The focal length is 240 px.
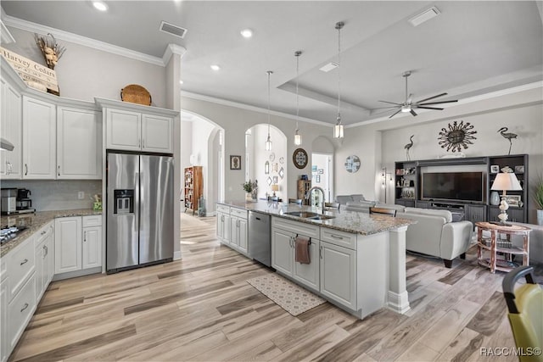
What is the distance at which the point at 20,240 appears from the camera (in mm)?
1928

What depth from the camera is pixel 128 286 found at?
3062 mm

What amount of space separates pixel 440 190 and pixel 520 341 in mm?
7204

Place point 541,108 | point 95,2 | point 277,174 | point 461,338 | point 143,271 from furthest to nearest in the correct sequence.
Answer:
point 277,174
point 541,108
point 143,271
point 95,2
point 461,338

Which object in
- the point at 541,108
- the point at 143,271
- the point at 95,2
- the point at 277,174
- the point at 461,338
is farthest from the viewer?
the point at 277,174

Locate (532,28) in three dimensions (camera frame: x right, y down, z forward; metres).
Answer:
(3.66, -2.14, 3.43)

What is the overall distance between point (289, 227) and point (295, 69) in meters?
3.18

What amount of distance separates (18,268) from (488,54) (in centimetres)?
676

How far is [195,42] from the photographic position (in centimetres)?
377

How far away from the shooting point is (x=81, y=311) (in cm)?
249

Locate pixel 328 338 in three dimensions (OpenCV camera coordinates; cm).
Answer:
(49, 135, 209)

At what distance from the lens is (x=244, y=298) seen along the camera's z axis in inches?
109

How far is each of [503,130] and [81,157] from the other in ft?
28.3

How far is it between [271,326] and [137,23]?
405 centimetres

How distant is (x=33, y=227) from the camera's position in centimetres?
236

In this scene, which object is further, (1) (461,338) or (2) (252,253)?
(2) (252,253)

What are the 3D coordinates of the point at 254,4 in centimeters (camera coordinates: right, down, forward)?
(-21, -211, 292)

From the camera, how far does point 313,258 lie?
2.74 meters

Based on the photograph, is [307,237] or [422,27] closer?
[307,237]

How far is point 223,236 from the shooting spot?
186 inches

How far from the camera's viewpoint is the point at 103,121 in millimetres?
3396

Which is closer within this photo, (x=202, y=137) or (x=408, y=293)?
(x=408, y=293)

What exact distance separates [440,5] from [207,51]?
10.8 ft
